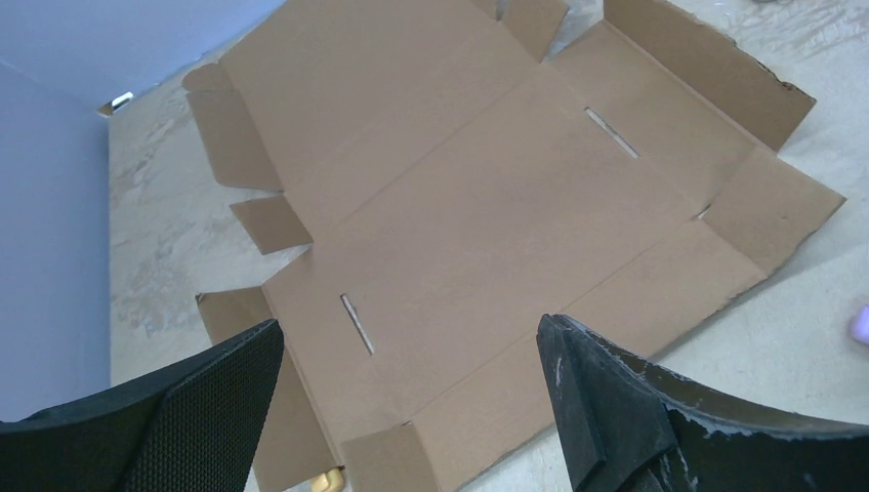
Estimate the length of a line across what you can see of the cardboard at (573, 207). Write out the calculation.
Physical size ≈ 37.3 cm
Edges: (296, 259), (790, 167)
Size in the image = √((790 - 296)² + (259 - 167)²) = 502 px
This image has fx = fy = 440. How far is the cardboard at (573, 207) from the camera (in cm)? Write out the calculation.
Depth = focal length · physical size / size in the image = 440 · 37.3 / 502 = 32.7 cm
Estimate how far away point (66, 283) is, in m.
0.47
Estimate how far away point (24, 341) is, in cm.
41.3
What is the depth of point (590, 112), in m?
0.35
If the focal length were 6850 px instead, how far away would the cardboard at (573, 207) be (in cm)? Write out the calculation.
Depth = focal length · physical size / size in the image = 6850 · 37.3 / 502 = 509.0 cm
